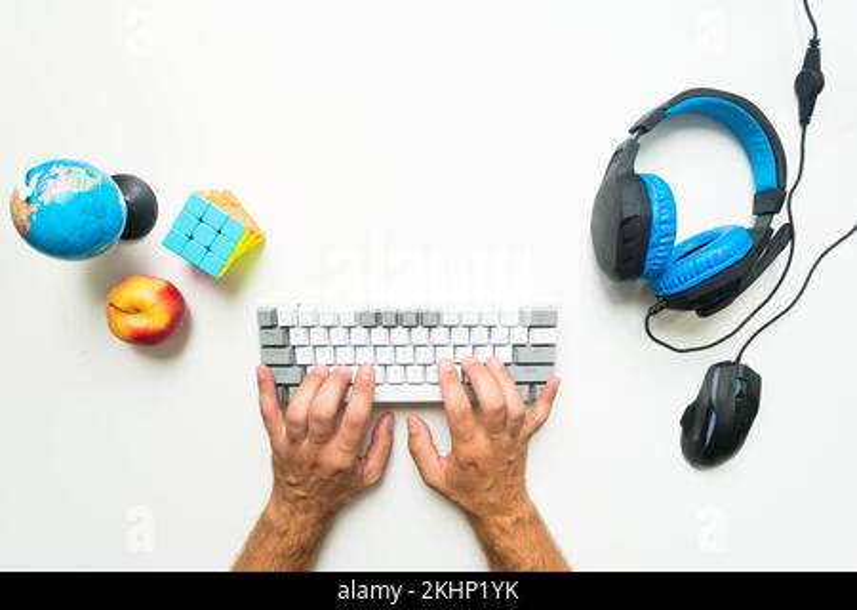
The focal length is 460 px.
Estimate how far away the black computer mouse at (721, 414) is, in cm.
57.1
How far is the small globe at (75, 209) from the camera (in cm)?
43.4
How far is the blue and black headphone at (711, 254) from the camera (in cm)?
51.2
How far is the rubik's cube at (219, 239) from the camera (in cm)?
51.9
